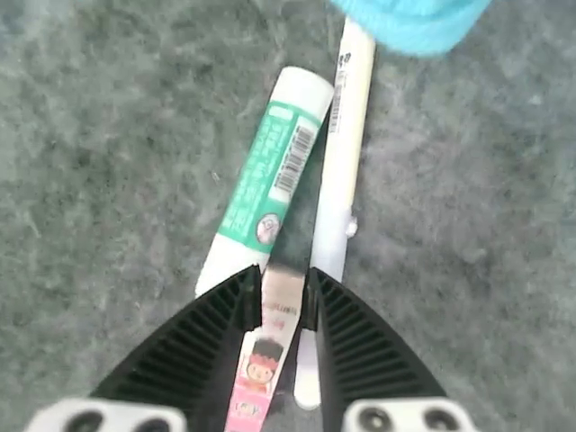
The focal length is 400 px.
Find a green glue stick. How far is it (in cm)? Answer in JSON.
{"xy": [270, 175], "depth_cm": 13.4}
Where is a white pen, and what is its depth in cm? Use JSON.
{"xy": [346, 144], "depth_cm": 14.0}
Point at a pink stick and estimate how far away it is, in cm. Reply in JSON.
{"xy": [259, 360], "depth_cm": 13.8}
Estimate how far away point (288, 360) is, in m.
0.15
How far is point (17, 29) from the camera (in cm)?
14.4
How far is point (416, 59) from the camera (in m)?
0.15
